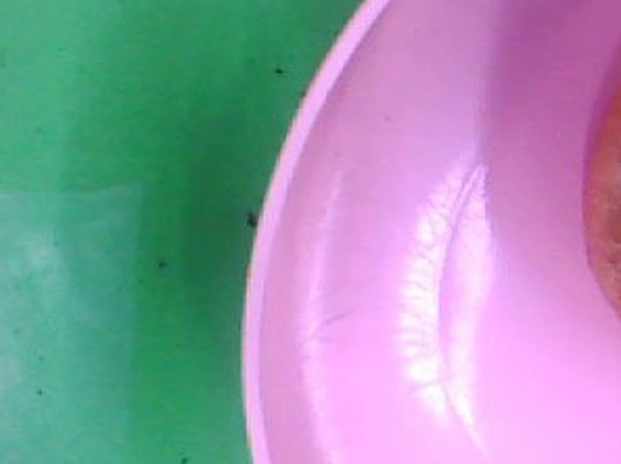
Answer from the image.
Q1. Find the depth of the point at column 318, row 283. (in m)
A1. I'd say 0.212 m.

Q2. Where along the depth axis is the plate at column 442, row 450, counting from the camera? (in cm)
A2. The plate at column 442, row 450 sits about 22.6 cm away.

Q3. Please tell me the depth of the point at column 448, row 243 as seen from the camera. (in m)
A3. I'd say 0.217 m.

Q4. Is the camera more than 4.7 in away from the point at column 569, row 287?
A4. Yes.

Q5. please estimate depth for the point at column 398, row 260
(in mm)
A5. 216 mm from the camera.

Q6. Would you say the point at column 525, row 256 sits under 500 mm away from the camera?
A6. Yes.

